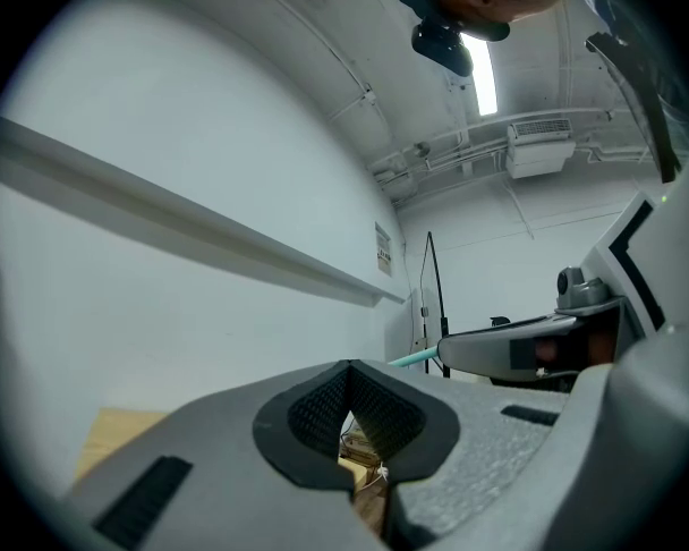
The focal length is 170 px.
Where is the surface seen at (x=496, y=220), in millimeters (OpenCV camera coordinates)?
(2071, -760, 1813)

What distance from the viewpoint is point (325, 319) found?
117.1cm

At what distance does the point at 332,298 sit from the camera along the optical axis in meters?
1.273

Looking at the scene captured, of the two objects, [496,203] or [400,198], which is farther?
[400,198]

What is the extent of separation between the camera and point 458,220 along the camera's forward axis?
214.7 cm

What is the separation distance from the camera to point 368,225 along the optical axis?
166.9 centimetres

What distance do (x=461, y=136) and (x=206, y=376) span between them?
308.7cm

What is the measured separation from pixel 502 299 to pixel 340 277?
6.588 ft

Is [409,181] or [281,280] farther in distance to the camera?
[409,181]

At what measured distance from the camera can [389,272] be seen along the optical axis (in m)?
2.011

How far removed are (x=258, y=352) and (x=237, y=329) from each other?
0.516 feet

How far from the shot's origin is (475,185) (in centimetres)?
204.0

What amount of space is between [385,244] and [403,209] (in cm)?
104.9

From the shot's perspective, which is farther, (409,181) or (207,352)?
(409,181)

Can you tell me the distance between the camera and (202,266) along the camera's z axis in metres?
0.598

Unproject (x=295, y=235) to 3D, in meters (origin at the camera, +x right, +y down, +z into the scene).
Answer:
(-0.255, -0.209, 0.857)

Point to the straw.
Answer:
[414,358]

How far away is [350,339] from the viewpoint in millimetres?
1364
